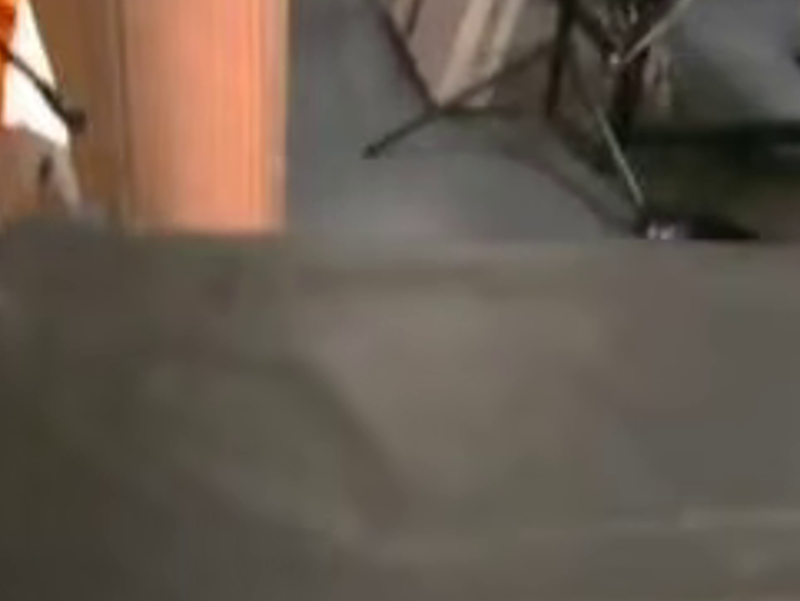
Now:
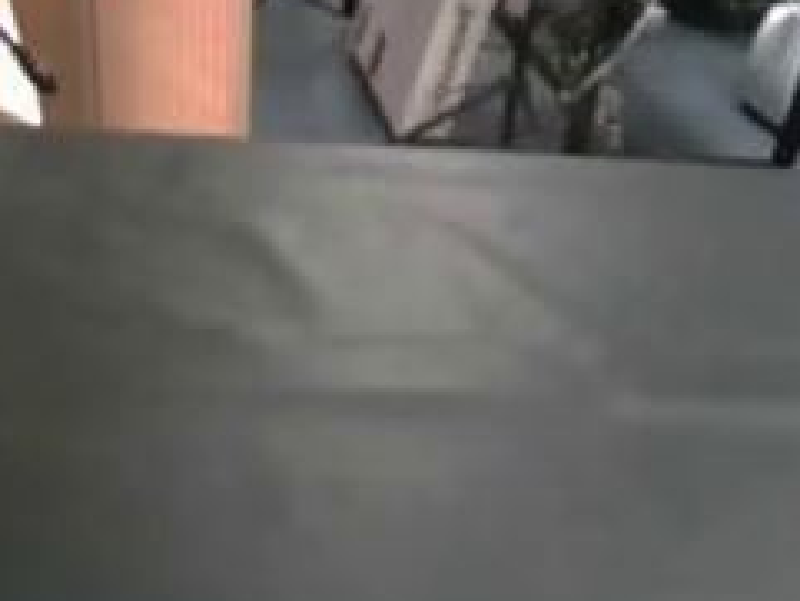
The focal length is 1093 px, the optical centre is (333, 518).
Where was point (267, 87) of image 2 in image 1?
[300, 60]
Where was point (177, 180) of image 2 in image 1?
[225, 300]
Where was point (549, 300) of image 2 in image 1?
[662, 453]
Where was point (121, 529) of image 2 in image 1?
out of view
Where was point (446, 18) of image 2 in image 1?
out of view
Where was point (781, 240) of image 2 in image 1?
out of view
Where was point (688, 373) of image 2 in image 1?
out of view
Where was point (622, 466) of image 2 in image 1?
out of view
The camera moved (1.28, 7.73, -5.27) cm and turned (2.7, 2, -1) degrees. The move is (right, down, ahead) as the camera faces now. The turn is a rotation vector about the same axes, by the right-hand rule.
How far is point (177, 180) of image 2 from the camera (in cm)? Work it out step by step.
In image 1: (225, 300)
Lens distortion: small
Corrected for the turn = (225, 300) rotated by (-2.7, -2, 1) degrees = (191, 350)
Parallax in y = 350 - 180 = 170 px
Pixels from centre = 350 - 518 = -168 px
Depth = (focal length * move down - pixels from centre * move ahead) / parallax = (1093 * 7.73 - (-168) * (-5.27)) / 170 = (8448.89 - 885.36) / 170 = 7563.53 / 170 = 44.5 cm
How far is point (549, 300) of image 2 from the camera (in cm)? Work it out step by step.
In image 1: (662, 453)
Lens distortion: small
Corrected for the turn = (662, 453) rotated by (-2.7, -2, 1) degrees = (621, 510)
Parallax in y = 510 - 300 = 210 px
Pixels from centre = 510 - 518 = -8 px
Depth = (focal length * move down - pixels from centre * move ahead) / parallax = (1093 * 7.73 - (-8) * (-5.27)) / 210 = (8448.89 - 42.16) / 210 = 8406.73 / 210 = 40.0 cm
